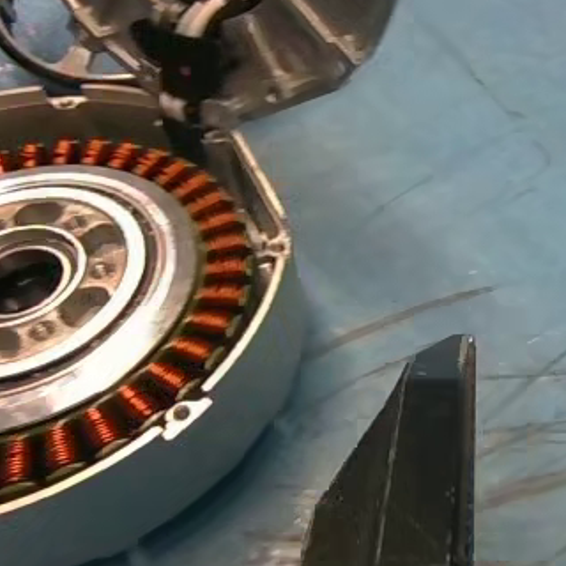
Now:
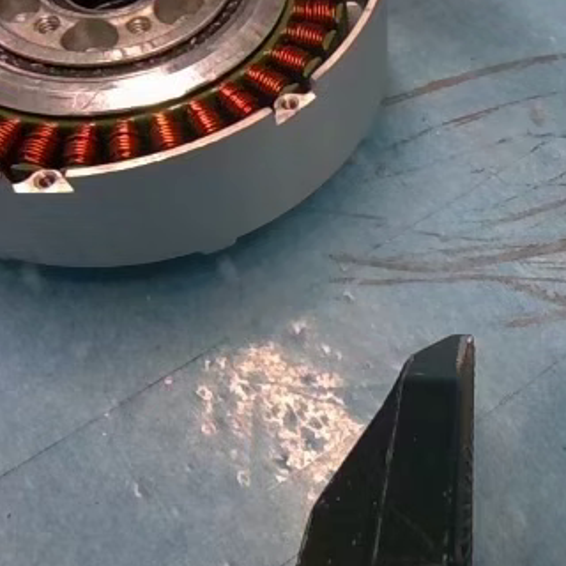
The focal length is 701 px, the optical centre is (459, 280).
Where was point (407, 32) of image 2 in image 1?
[328, 279]
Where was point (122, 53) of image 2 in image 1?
[23, 364]
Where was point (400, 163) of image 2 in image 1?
[320, 423]
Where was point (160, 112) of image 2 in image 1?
[56, 424]
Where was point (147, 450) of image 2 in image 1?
out of view
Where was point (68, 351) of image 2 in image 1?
out of view
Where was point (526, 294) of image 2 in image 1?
hidden
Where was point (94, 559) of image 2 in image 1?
out of view
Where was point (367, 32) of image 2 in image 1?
[266, 325]
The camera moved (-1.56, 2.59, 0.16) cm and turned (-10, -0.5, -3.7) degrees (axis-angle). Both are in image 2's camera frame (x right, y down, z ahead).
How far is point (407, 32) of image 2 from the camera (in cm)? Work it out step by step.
Match in image 1: (328, 279)
Lens distortion: small
Without the rotation = (328, 279) rotated by (10, 0.5, 3.7) degrees = (337, 147)
Shift in y = 147 − 32 = 115 px
Pixels from centre = 147 − 280 = -133 px
Depth = (focal length × move down − pixels from centre × move ahead) ÷ shift = (701 × 2.59 − (-133) × 0.16) ÷ 115 = (1815.59 − (-21.28)) ÷ 115 = 1836.87 ÷ 115 = 16.0 cm
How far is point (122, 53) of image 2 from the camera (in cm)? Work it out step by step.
Match in image 1: (23, 364)
Lens distortion: small
Without the rotation = (23, 364) rotated by (10, 0.5, 3.7) degrees = (32, 213)
Shift in y = 213 − 53 = 160 px
Pixels from centre = 213 − 280 = -67 px
Depth = (focal length × move down − pixels from centre × move ahead) ÷ shift = (701 × 2.59 − (-67) × 0.16) ÷ 160 = (1815.59 − (-10.72)) ÷ 160 = 1826.31 ÷ 160 = 11.4 cm
